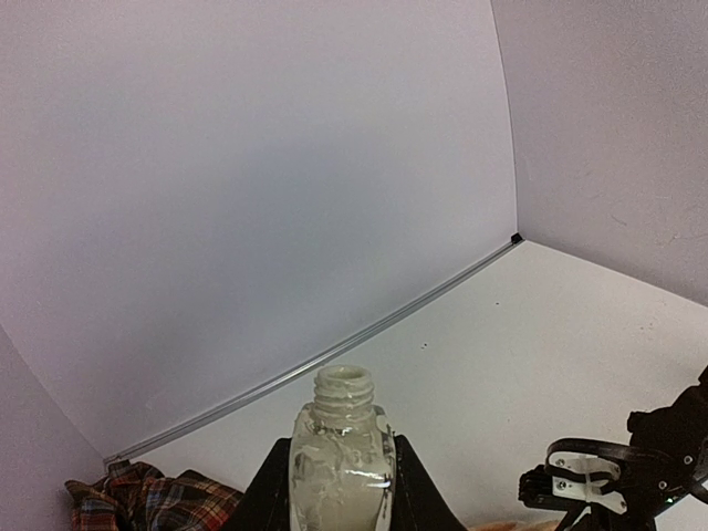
Q: Depth-wise, which is further back, the point at column 337, row 419 or the point at column 136, row 405?
A: the point at column 136, row 405
Q: Could you check if the small open bottle at pixel column 341, row 437 is closer to the camera than 3.9 cm?
A: no
Q: Which sits closer to the camera, the point at column 277, row 154 or the point at column 295, row 351, in this frame?
A: the point at column 277, row 154
Q: what depth is the point at column 556, row 228 at
A: around 86.0 cm
Q: How far does the camera sit from the point at column 31, row 229?
A: around 42.7 cm
Q: distance from camera to the point at column 526, row 172?
A: around 87.9 cm
